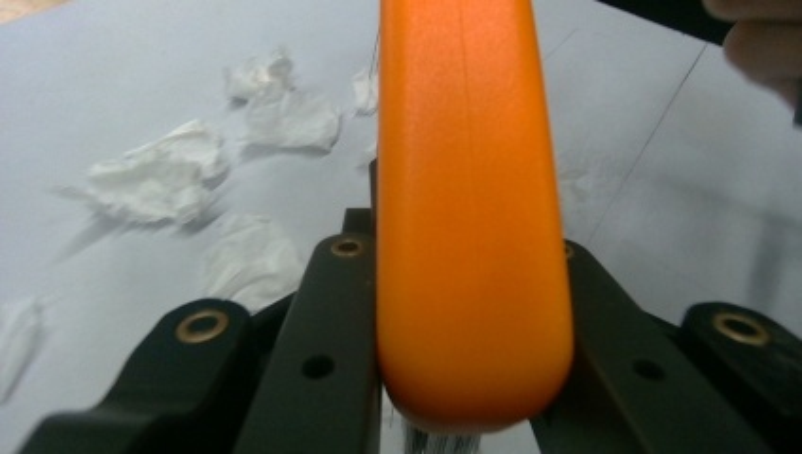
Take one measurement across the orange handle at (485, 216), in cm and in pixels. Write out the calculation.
True size ≈ 2.9 cm
Opposite edges: (379, 216), (558, 216)
Apparent size = 558 − 379 = 179 px
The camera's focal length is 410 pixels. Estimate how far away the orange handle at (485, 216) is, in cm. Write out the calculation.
Distance from the camera = focal length × true size ÷ apparent size = 410 × 2.9 ÷ 179 = 6.6 cm
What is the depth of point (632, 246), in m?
0.212
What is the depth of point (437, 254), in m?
0.063
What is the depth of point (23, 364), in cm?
15.7
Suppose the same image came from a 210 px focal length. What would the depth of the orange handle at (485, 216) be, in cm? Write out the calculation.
Distance from the camera = focal length × true size ÷ apparent size = 210 × 2.9 ÷ 179 = 3.4 cm
